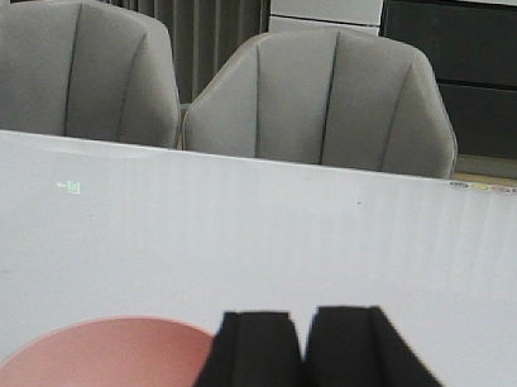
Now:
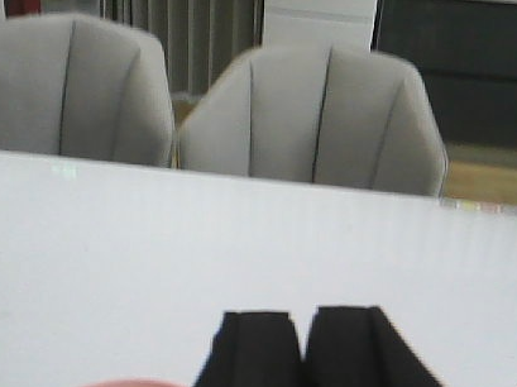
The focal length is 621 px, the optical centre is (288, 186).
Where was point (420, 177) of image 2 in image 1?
[429, 162]
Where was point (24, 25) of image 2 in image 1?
[30, 9]
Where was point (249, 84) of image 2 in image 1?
[256, 68]
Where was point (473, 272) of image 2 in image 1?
[487, 243]
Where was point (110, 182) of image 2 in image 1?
[114, 156]
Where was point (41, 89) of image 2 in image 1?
[45, 73]
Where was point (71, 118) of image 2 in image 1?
[75, 103]
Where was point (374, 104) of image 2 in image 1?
[383, 89]
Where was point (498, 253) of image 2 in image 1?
[512, 226]
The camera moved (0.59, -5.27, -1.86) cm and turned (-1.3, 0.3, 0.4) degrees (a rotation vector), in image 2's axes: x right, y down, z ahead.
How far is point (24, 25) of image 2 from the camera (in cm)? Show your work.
In image 1: (30, 9)
Lens distortion: small
Corrected for the turn = (30, 9) rotated by (1.3, -0.3, -0.4) degrees = (23, -5)
Shift in y = -5 - 25 = -30 px
Pixels from centre = -5 - 186 = -191 px
Depth = (focal length × move down - pixels from centre × move ahead) / shift = (621 × (-5.27) - (-191) × (-1.86)) / (-30) = (-3272.67 - 355.26) / (-30) = -3627.93 / (-30) = 120.9 cm
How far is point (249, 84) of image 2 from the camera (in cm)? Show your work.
In image 1: (256, 68)
Lens distortion: small
Corrected for the turn = (256, 68) rotated by (1.3, -0.3, -0.4) degrees = (252, 54)
Shift in y = 54 - 84 = -30 px
Pixels from centre = 54 - 186 = -132 px
Depth = (focal length × move down - pixels from centre × move ahead) / shift = (621 × (-5.27) - (-132) × (-1.86)) / (-30) = (-3272.67 - 245.52) / (-30) = -3518.19 / (-30) = 117.3 cm
